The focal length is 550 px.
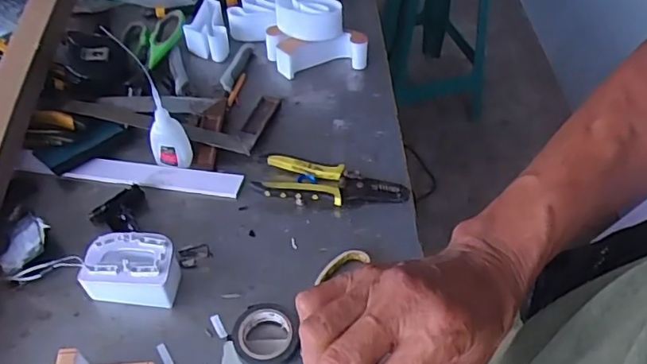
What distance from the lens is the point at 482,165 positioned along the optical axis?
5.480ft

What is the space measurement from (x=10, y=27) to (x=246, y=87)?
1.185ft

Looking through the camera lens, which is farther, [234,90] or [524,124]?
[524,124]

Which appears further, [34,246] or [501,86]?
[501,86]

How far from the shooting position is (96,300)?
1.776 ft

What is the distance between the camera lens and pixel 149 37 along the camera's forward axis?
78.9 cm

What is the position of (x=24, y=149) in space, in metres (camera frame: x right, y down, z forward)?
(-0.359, -0.040, 0.660)

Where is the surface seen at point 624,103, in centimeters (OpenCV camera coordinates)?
(19.5, -5.1, 35.6)

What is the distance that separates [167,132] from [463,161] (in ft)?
4.025

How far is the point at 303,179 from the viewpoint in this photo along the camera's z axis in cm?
63.8

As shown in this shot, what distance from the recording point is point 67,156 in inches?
25.27

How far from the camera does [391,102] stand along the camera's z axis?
724 millimetres

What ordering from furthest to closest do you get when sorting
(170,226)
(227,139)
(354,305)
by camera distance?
(227,139), (170,226), (354,305)

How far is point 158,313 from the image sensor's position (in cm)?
53.5

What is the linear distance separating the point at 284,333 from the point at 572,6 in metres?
1.641

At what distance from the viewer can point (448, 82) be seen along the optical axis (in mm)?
1762

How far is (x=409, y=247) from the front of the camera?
57.8cm

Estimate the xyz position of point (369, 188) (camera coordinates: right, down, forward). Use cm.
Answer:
(5.2, 0.8, 62.6)

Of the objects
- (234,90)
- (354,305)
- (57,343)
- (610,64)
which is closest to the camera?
(354,305)

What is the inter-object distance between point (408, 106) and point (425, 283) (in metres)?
1.505

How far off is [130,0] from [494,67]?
4.341 ft

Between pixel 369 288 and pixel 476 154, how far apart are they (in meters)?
1.492

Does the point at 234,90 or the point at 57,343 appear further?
the point at 234,90
